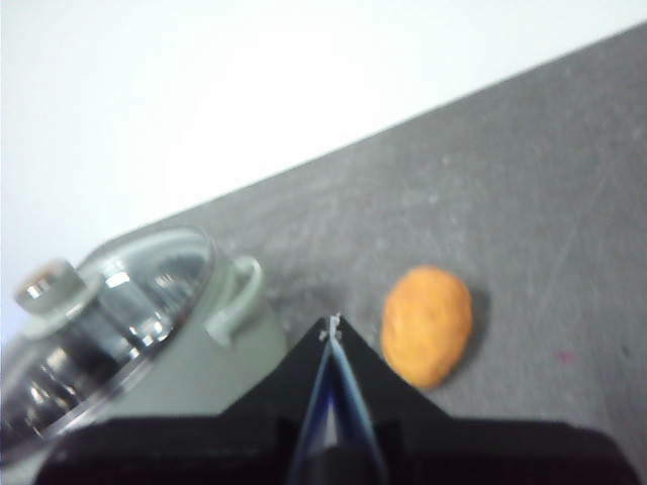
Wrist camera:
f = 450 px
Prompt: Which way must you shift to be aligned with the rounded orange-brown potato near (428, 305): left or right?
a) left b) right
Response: b

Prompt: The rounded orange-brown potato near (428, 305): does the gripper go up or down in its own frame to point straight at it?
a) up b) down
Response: b

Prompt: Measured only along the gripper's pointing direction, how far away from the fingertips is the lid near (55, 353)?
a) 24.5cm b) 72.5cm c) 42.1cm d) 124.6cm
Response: a

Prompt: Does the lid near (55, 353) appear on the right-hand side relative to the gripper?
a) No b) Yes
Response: a

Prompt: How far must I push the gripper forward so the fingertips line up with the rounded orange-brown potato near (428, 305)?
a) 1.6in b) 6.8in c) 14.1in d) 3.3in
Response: b

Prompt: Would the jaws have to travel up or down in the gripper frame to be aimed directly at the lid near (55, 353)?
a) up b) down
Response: b

